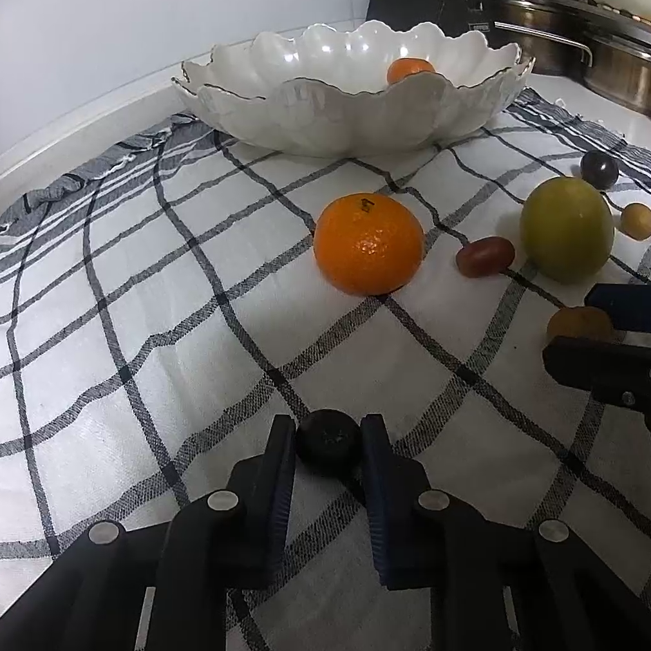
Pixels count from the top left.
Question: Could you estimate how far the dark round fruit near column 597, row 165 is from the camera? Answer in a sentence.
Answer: The depth is 203mm.

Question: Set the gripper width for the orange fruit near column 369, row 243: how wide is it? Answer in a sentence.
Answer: It measures about 45mm.

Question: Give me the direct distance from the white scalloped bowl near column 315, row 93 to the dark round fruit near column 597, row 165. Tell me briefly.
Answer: ~188mm

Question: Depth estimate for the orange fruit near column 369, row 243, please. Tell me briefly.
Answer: Looks like 149mm.

